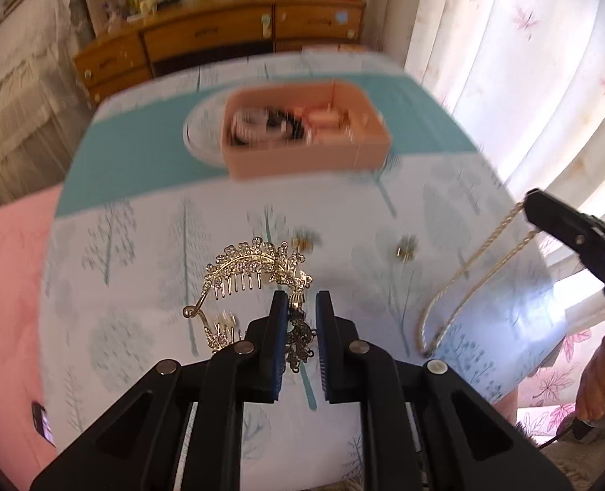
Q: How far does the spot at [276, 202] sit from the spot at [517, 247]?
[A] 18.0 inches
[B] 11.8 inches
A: [B] 11.8 inches
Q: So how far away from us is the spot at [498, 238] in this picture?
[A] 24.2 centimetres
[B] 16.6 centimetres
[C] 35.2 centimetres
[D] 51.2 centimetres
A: [A] 24.2 centimetres
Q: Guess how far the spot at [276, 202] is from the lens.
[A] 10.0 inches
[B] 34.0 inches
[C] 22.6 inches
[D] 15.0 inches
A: [A] 10.0 inches
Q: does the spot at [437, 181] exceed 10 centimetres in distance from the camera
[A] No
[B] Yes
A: [B] Yes
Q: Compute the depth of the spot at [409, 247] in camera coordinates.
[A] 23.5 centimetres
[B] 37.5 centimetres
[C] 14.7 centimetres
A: [A] 23.5 centimetres
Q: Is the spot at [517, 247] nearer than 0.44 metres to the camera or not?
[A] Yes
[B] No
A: [A] Yes
